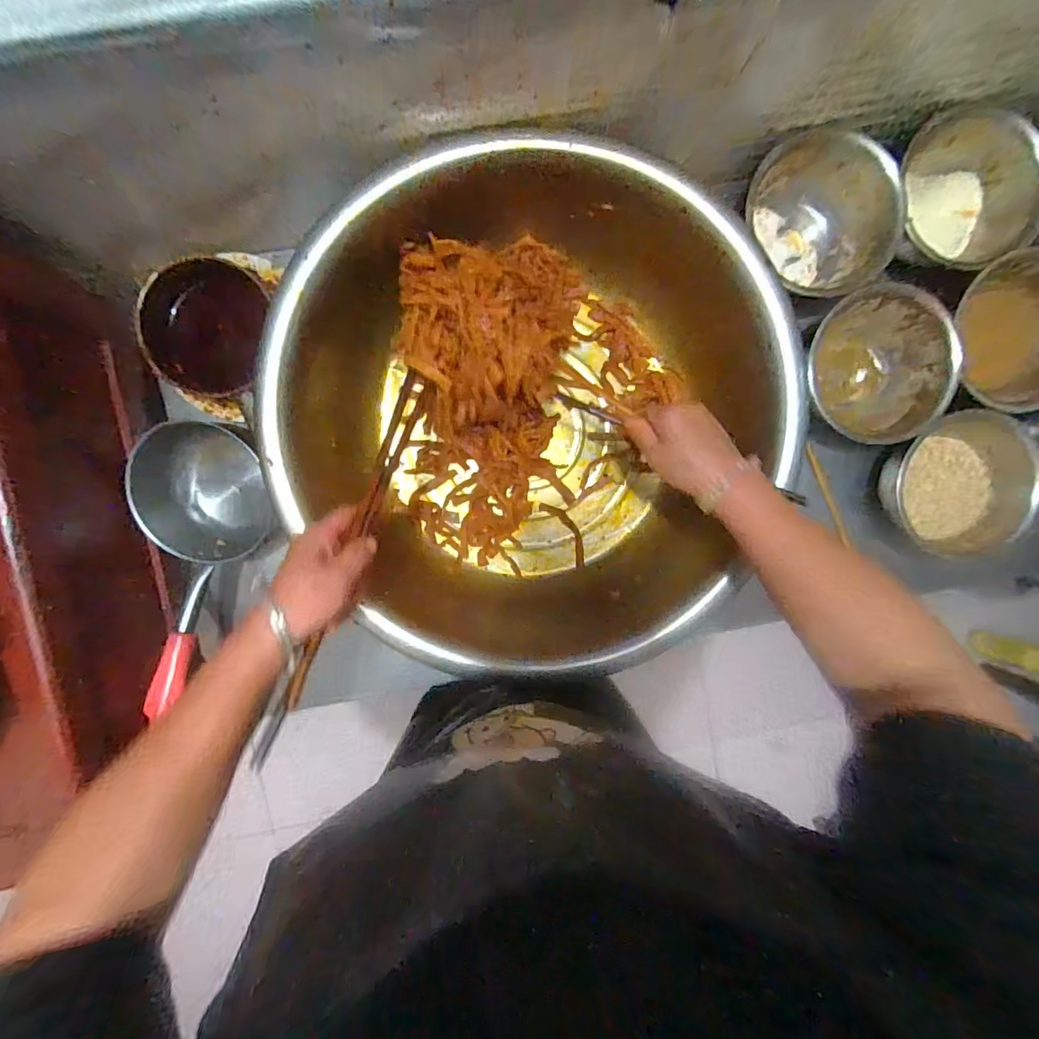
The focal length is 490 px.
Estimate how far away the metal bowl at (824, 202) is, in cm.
60.3
